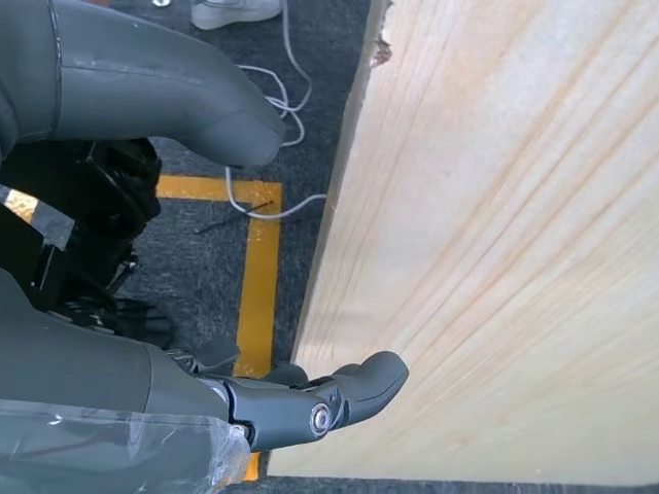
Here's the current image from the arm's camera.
Query: Tell me the distance from the viewpoint to the point at (648, 313).
A: 38 cm
B: 22 cm
Result: B
Query: I'd like the distance from the camera to the point at (526, 162).
A: 26 cm
B: 13 cm
Result: B
Query: Tell me if the point at (309, 22) is beyond 80 cm from the camera.
A: Yes
B: No
Result: A
Query: How far is the point at (646, 214) from where the picture was taken?
A: 24 cm
B: 38 cm
C: 59 cm
D: 16 cm
Result: D
Query: Need to know the nearer one: the point at (288, 156) or the point at (221, 300).
A: the point at (221, 300)
B: the point at (288, 156)
Result: A
Query: Report the depth value at the point at (427, 352).
A: 45 cm
B: 14 cm
C: 25 cm
Result: C
Query: Please determine how far apart the point at (288, 156) and the point at (646, 214) are.
A: 91 cm
B: 134 cm
C: 197 cm
Result: A
